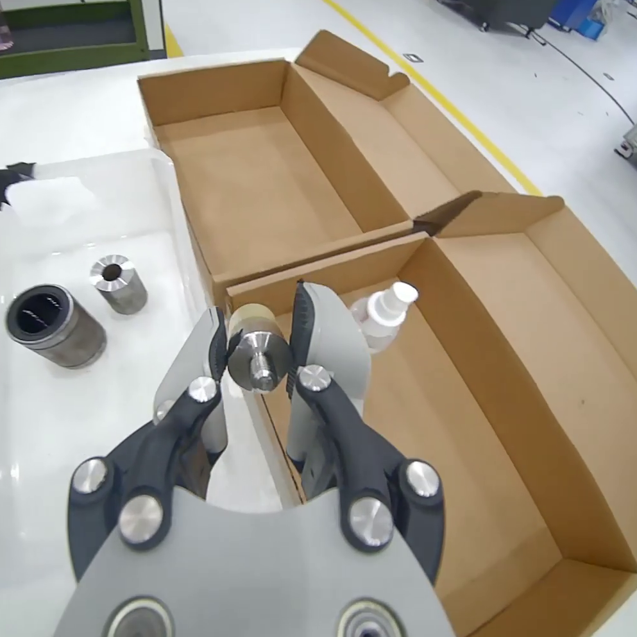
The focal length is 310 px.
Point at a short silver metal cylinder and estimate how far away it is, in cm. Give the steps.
Pixel: (67, 322)
Edge pixels: (41, 356), (73, 298)
Span in the image = √((73 - 41)² + (356 - 298)²) = 66 px
Real span ≈ 5.2 cm
Depth = focal length · real span / span in the image = 310 · 5.2 / 66 = 24.4 cm
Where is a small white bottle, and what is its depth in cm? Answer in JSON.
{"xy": [378, 315], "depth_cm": 19.8}
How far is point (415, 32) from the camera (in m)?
2.192
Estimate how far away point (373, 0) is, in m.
2.399
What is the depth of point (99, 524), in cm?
6.1
